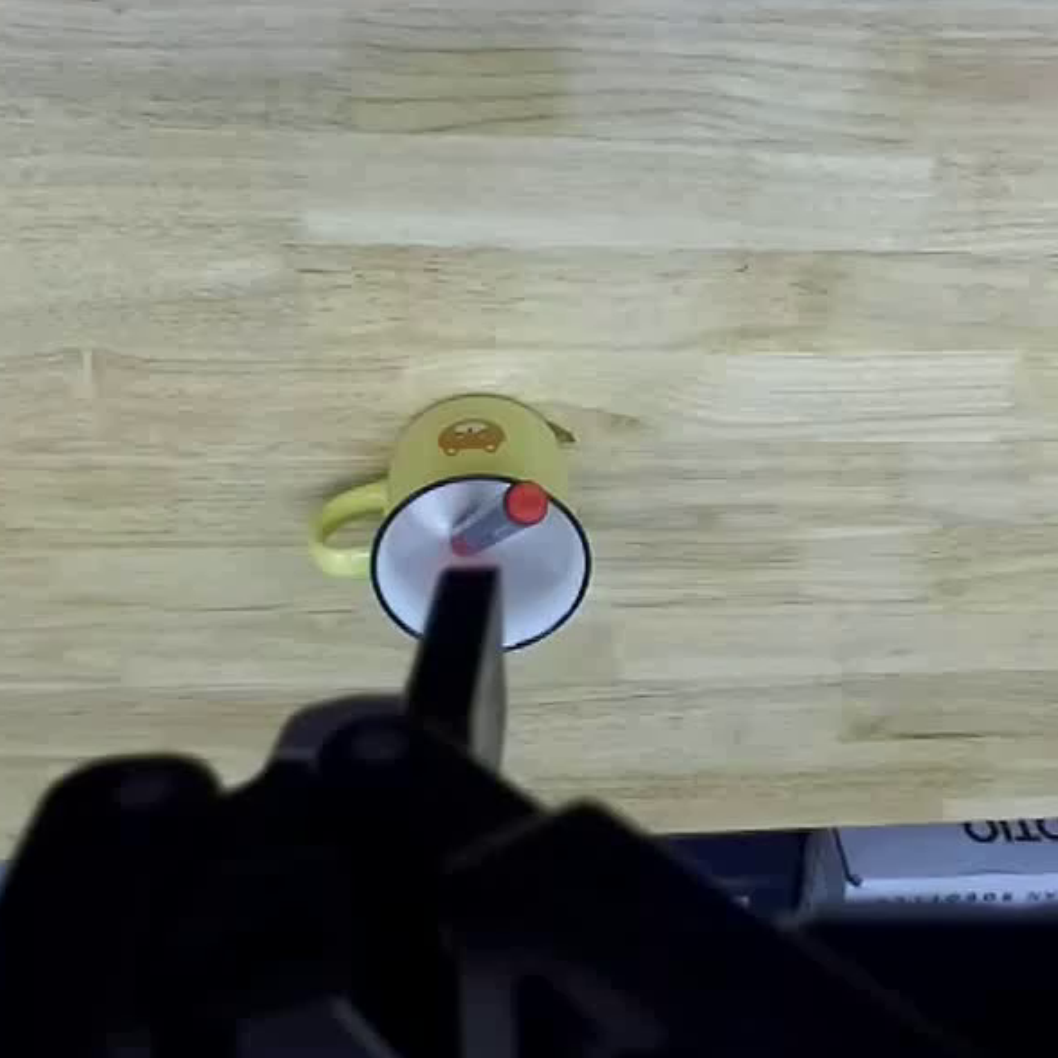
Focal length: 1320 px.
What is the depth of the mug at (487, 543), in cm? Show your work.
Physical size ≈ 11.5 cm
Endpoints: (393, 449), (565, 621)
Size in pixels = sqrt((565 - 393)^2 + (621 - 449)^2) = 243 px
Distance = focal length * physical size / size in pixels = 1320 * 11.5 / 243 = 62.5 cm
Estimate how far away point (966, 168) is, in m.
0.597
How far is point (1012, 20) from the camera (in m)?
0.564
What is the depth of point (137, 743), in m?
0.735
